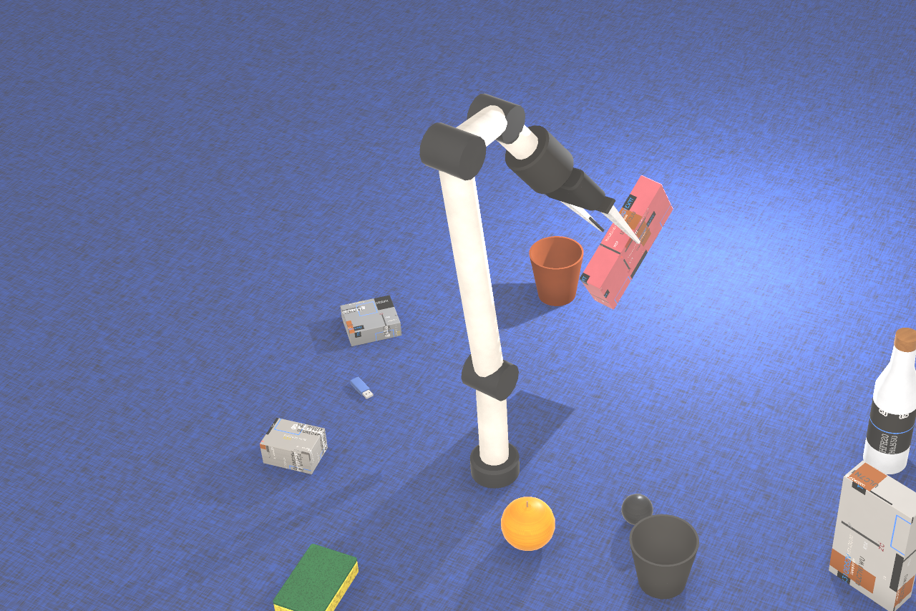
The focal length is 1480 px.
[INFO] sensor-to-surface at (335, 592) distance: 1.92 metres
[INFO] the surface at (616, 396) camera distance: 2.22 metres
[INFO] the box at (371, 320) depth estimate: 2.34 metres
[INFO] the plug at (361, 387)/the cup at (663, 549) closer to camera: the cup
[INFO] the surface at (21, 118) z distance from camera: 2.93 metres
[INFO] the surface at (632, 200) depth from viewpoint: 2.15 metres
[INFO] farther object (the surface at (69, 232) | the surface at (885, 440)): the surface at (69, 232)
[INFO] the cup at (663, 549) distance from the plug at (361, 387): 0.55 metres
